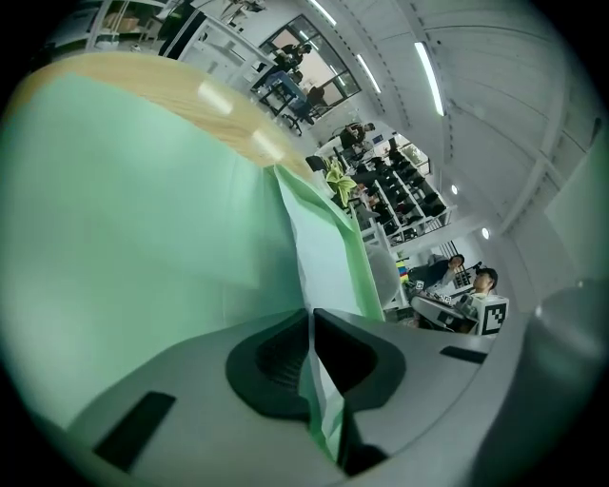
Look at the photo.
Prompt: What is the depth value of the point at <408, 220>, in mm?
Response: Approximately 2056mm

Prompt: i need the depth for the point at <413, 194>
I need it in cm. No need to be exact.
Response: Approximately 217cm

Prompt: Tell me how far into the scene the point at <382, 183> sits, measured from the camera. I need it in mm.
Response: Approximately 2658mm

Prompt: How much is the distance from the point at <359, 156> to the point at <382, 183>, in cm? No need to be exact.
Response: Approximately 352cm

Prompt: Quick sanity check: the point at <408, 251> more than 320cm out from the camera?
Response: No

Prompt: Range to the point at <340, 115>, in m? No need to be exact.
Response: Approximately 4.02m

